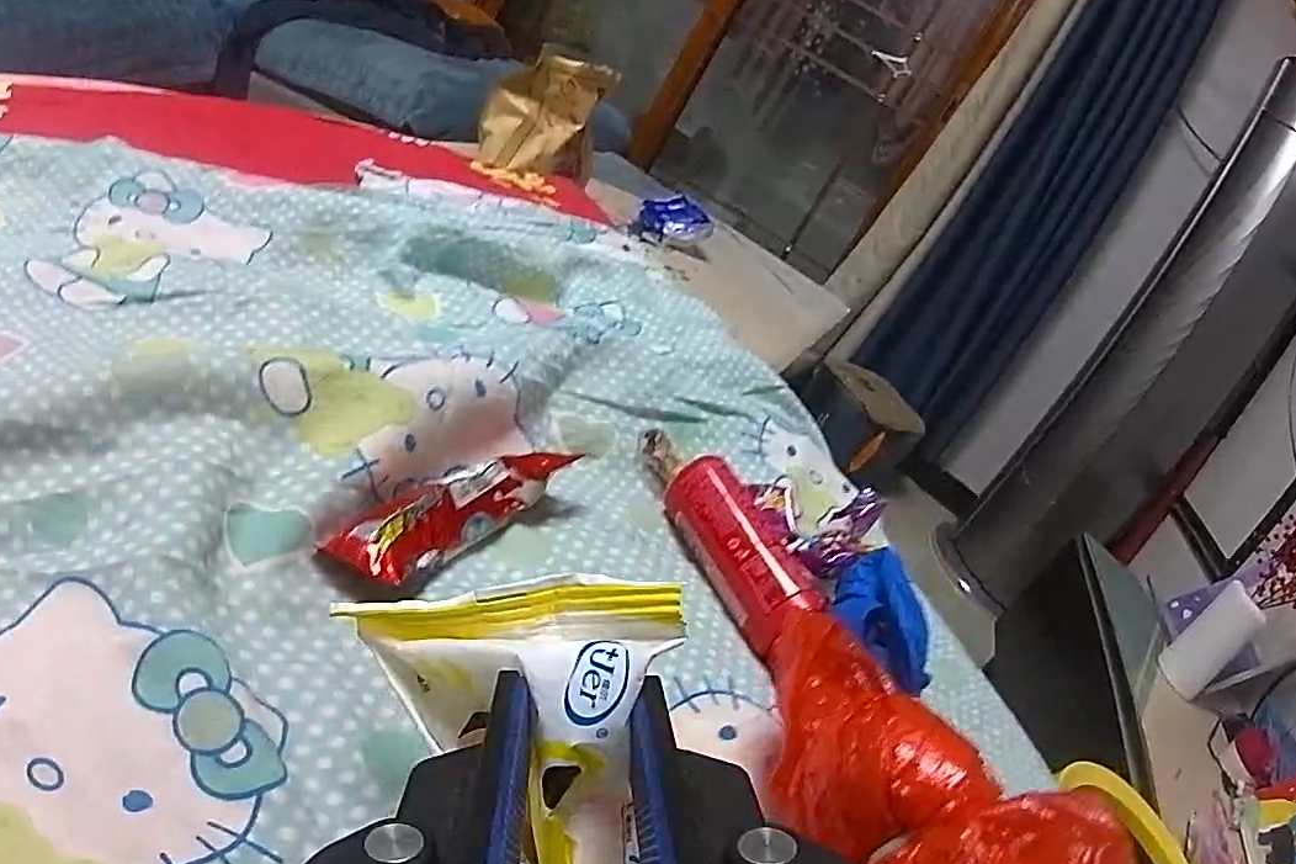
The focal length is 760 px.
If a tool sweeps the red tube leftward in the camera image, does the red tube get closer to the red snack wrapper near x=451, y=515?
yes
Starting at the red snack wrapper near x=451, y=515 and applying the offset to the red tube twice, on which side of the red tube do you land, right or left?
right
